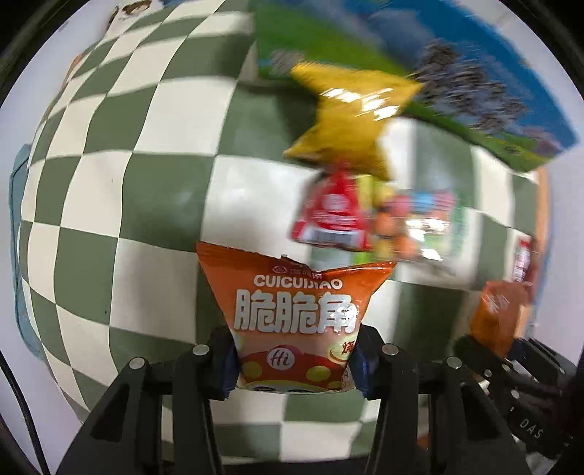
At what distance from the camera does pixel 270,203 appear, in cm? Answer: The depth is 13.7 centimeters.
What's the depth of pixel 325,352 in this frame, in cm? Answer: About 7.7 centimeters from the camera.
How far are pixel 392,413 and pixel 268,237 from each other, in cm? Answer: Roughly 11.5 centimeters in a straight line.
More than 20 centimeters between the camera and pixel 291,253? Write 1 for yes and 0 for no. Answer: 0
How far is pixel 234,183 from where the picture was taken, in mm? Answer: That's 132 millimeters.
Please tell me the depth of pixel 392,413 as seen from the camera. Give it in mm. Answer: Somewhere near 45 millimeters.
